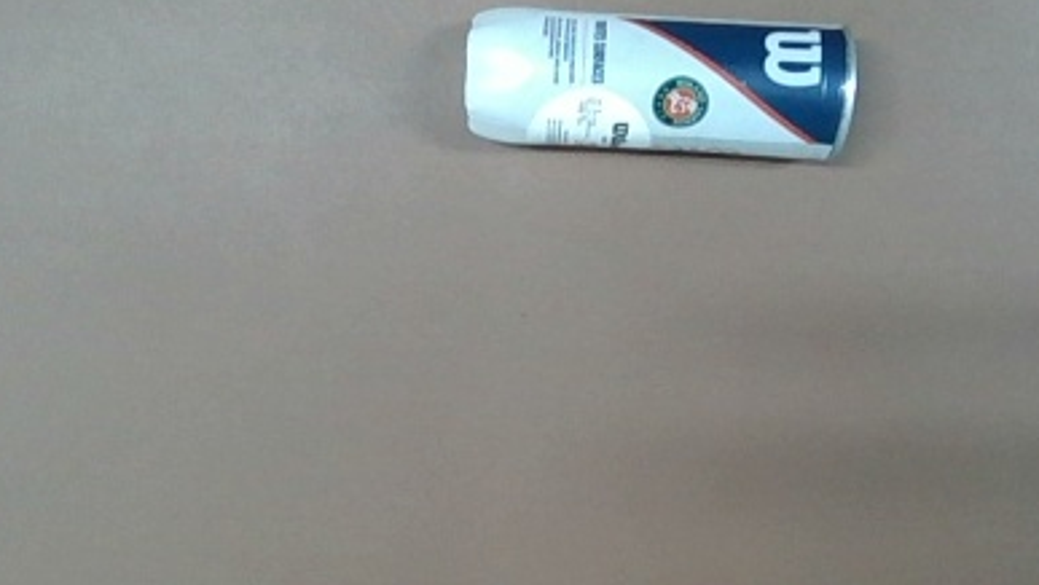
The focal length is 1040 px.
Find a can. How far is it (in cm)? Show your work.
Position in the image: (613, 81)
Edge pixels: (468, 73), (854, 94)
Apparent size = sqrt((854 - 468)^2 + (94 - 73)^2) = 387 px
True size ≈ 20.9 cm
Depth = focal length * true size / apparent size = 1040 * 20.9 / 387 = 56.2 cm
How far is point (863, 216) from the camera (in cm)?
64.2
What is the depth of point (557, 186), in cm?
64.0
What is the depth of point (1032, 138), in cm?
63.4
